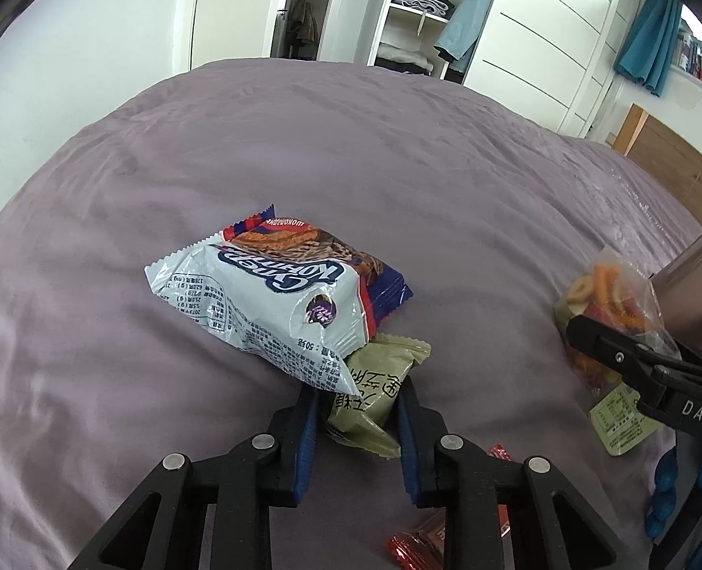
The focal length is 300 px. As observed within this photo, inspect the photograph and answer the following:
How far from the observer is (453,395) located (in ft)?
0.360

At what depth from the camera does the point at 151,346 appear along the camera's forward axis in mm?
96

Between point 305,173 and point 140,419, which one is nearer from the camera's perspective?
point 140,419

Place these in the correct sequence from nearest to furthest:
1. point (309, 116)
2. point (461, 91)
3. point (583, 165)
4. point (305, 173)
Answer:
point (305, 173) → point (309, 116) → point (583, 165) → point (461, 91)

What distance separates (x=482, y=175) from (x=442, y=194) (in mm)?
95

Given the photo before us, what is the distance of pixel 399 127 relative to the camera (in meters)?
0.315

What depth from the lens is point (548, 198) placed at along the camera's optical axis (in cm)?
29.7

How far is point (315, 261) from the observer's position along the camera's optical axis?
0.097 meters

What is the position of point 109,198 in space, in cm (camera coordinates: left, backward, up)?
(16.2, -14.7, 6.3)

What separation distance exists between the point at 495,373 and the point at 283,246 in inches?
4.14

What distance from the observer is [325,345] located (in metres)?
0.081

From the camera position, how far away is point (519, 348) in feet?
0.437

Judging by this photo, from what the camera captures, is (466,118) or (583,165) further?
(583,165)

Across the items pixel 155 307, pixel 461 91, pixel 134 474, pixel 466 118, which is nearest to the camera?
pixel 134 474

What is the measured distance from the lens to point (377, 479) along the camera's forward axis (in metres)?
0.085

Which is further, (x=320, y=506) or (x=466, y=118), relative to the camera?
(x=466, y=118)

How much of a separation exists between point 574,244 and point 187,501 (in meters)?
0.336

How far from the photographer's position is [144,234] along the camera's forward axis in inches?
5.21

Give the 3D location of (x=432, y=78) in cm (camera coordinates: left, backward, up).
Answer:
(-27.2, -81.9, 71.7)

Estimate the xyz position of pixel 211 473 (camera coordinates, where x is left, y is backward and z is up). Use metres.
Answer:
(0.036, -0.059, -0.047)

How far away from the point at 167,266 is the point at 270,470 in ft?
0.222

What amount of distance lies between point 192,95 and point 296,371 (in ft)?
1.443

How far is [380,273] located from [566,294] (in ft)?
0.452
